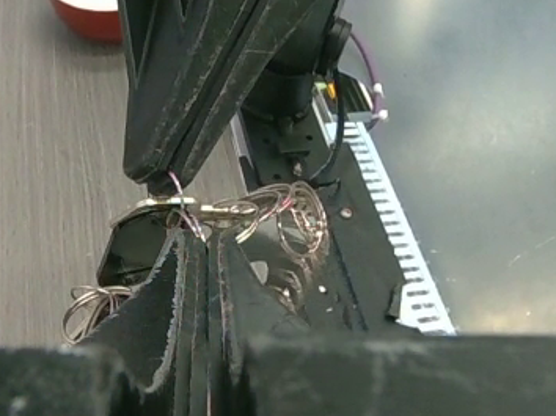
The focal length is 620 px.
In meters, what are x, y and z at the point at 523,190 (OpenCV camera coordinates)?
(0.219, -0.016, 0.576)

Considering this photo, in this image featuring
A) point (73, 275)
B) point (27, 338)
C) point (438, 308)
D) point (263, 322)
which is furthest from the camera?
point (438, 308)

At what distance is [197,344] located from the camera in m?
0.083

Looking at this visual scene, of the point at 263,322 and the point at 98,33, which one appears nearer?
the point at 263,322

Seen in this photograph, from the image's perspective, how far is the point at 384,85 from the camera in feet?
2.051

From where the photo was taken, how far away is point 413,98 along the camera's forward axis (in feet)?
2.039

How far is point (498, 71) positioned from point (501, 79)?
0.013 m

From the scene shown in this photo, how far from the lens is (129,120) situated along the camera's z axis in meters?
0.157

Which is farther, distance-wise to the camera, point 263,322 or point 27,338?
point 27,338

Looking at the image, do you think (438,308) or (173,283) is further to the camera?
(438,308)

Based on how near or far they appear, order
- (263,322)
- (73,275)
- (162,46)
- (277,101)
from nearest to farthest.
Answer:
(263,322) < (162,46) < (73,275) < (277,101)

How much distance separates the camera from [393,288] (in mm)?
487

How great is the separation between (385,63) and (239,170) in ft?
0.718

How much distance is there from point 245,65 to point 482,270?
1.370 ft

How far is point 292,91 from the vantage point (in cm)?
52.5

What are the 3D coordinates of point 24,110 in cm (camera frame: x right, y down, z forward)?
(-22.5, -8.6, 52.3)

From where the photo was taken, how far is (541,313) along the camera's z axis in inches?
19.80

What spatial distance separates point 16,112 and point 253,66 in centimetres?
44.0

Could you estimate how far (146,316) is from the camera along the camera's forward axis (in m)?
0.092

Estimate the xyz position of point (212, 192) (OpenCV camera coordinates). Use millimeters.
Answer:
(-55, -13, 512)

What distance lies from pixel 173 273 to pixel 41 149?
0.435 metres

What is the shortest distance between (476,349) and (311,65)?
455 millimetres

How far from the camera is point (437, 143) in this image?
0.590 metres
